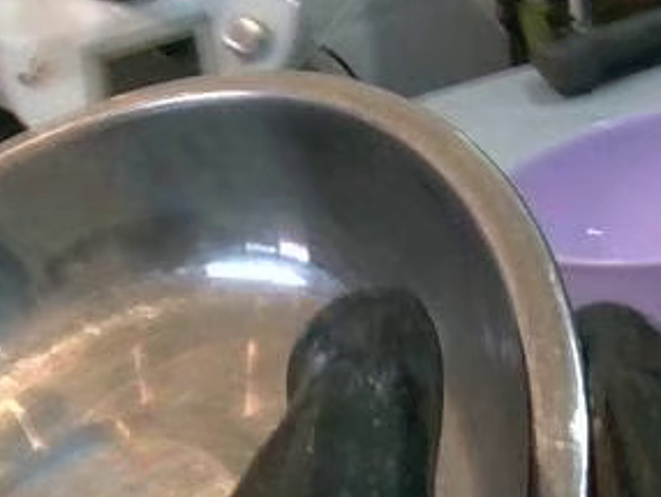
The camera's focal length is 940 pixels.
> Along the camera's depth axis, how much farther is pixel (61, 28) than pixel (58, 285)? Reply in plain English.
Estimated 663 millimeters.
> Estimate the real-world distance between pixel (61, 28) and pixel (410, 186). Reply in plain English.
783 millimeters
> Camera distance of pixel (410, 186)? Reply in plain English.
Roughly 130 millimeters from the viewpoint.
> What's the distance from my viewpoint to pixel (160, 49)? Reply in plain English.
Around 822 millimeters.
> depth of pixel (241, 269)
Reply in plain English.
Its depth is about 174 millimeters.
